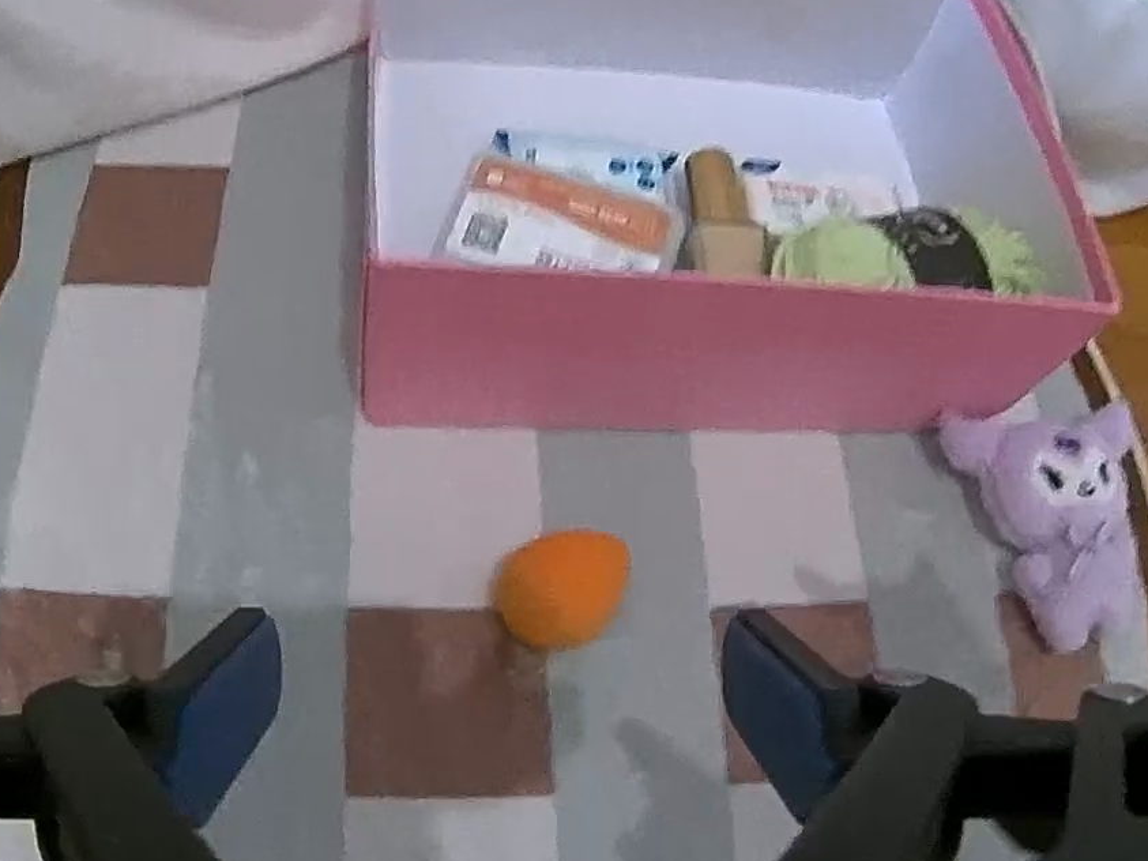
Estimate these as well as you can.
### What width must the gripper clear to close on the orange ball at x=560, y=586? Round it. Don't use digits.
Four centimetres.

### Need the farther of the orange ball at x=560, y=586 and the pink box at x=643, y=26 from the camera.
The pink box.

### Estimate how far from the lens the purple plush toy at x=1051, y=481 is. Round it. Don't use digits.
Thirty-eight centimetres.

